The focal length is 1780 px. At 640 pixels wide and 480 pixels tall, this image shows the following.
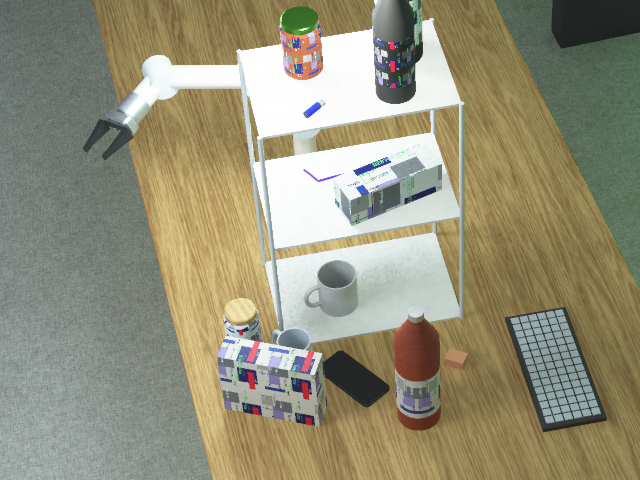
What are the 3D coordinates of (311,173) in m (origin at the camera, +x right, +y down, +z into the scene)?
(-0.017, -0.136, 3.636)

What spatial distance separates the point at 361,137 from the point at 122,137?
0.639 meters

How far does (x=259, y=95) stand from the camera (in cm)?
335.7

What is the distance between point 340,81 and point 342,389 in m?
0.658

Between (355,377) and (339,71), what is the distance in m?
0.654

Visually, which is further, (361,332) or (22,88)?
(22,88)

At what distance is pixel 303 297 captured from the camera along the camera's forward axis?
3807 mm

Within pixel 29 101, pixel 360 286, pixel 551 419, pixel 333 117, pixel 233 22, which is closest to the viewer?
pixel 333 117

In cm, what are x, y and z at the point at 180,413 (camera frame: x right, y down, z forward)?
(-35.1, 43.6, 447.6)

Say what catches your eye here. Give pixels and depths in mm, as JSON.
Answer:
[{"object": "block", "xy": [456, 359], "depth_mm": 3644}, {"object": "mug", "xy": [335, 289], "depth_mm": 3700}]

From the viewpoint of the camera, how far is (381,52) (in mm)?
3237

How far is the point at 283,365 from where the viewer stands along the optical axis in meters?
3.473

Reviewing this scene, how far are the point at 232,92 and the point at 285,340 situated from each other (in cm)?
86.6

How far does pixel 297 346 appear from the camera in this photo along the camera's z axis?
3661 mm

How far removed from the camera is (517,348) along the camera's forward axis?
366.4 centimetres

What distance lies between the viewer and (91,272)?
4.829 metres

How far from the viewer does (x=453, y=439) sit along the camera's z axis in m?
3.531
